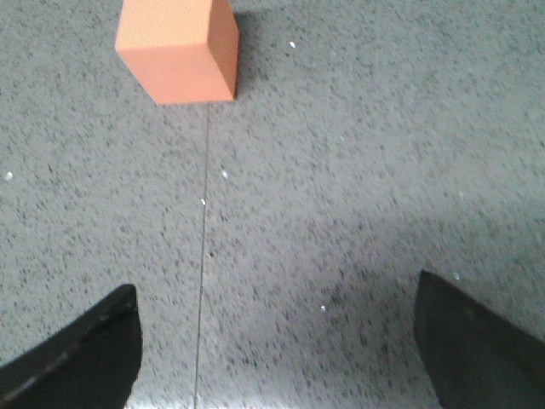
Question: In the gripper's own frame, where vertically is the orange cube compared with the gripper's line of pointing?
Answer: 6.6 cm up

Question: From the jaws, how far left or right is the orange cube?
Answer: 6.1 cm left

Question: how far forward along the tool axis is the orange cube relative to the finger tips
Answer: 17.4 cm

